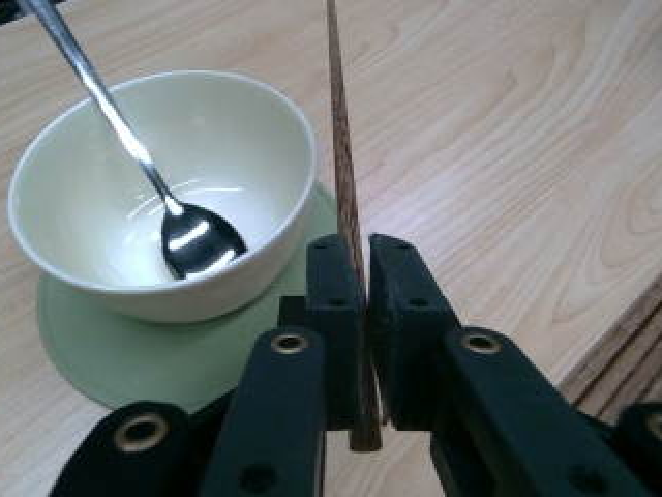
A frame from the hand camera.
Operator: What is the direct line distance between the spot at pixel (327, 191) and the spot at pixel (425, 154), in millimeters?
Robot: 69 mm
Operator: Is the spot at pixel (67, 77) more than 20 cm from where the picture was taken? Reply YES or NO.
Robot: YES
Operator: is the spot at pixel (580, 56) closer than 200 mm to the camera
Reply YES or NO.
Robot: NO
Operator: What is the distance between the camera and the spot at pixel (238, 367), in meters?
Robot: 0.197 m
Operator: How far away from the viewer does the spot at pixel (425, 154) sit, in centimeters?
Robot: 27.9 cm
